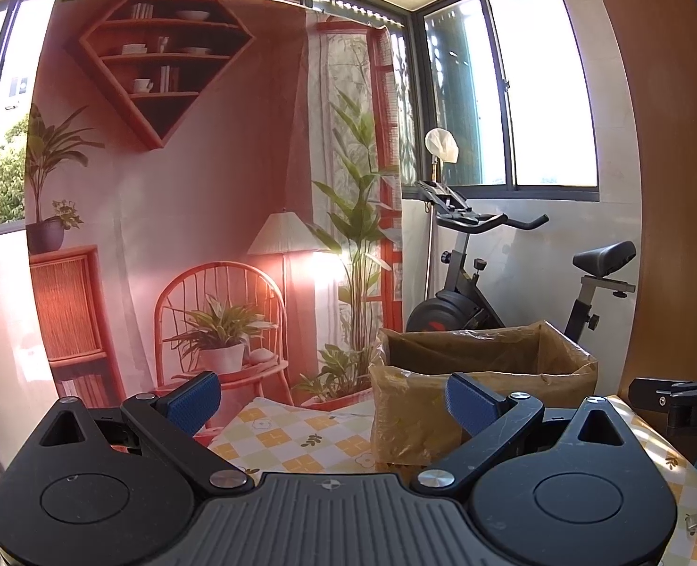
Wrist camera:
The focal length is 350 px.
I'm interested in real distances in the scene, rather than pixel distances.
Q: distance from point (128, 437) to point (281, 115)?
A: About 1.07 meters
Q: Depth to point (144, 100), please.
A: About 0.74 meters
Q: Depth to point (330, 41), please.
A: About 1.04 meters
